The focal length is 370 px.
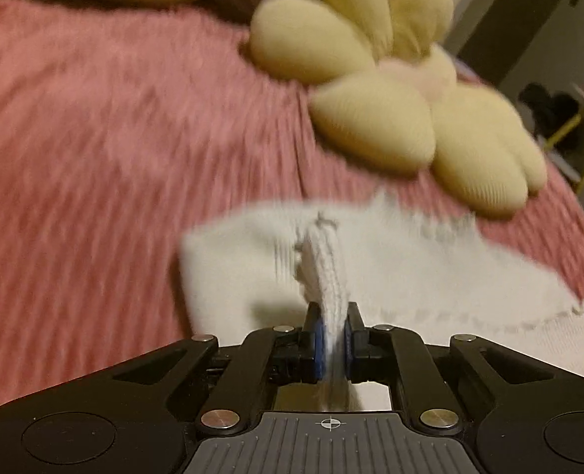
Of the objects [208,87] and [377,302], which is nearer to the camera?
[377,302]

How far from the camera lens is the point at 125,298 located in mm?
204

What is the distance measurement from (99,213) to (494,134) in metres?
0.485

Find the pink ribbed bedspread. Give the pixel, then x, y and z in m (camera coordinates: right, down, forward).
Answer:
(80, 142), at (-0.169, -0.072, 0.253)

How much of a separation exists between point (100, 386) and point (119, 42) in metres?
0.432

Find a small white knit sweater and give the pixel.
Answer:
[453,271]

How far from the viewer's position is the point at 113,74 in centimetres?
32.5

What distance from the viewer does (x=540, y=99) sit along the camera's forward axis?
1.789 metres

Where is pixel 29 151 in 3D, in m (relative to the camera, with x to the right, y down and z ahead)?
(-0.204, -0.062, 0.228)

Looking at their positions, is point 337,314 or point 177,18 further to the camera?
point 177,18

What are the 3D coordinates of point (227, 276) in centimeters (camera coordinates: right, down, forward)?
(-3.9, 2.4, 22.1)

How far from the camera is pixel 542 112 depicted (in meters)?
1.774

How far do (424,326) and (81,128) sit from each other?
1.023 feet

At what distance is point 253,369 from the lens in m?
0.082

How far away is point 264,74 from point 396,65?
0.744 ft

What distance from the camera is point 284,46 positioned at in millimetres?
412

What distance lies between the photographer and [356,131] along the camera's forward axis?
0.356 m

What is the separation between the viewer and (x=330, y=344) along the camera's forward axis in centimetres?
12.6

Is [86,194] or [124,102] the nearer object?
[86,194]
